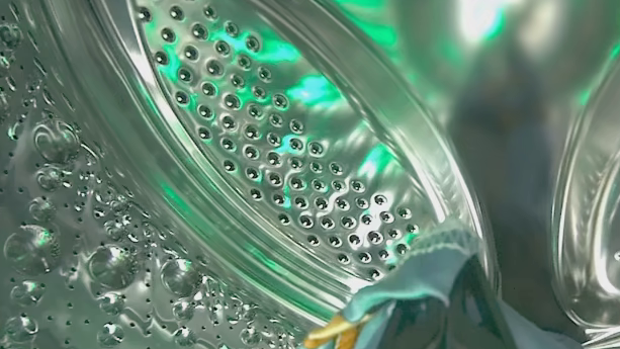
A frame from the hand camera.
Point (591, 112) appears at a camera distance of 24.3 cm.
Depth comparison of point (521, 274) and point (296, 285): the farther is point (296, 285).
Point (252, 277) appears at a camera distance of 38.8 cm.
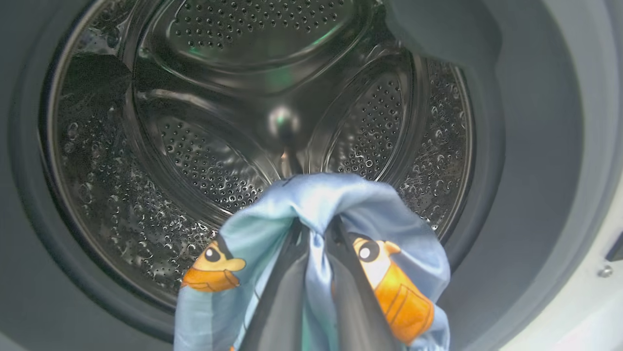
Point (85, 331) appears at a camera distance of 15.5 cm.
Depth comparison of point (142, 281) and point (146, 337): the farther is point (142, 281).
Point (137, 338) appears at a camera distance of 18.4 cm.
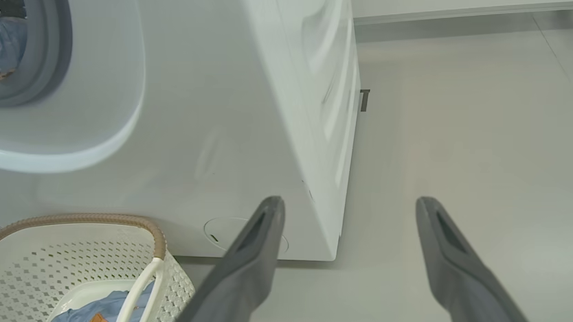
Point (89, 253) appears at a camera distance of 51.7 cm.
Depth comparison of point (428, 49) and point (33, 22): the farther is point (428, 49).
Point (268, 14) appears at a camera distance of 24.9 cm.
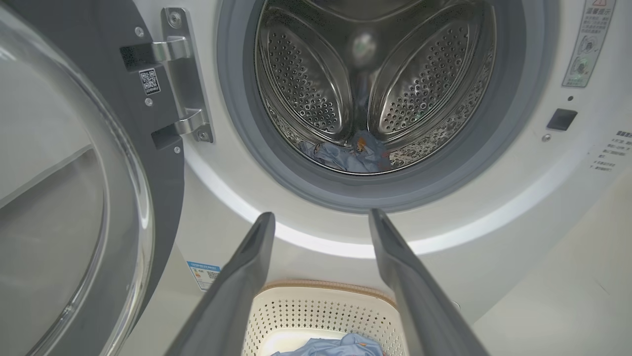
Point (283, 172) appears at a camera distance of 33.7 cm.
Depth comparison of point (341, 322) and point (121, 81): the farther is point (341, 322).
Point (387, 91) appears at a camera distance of 60.0 cm.
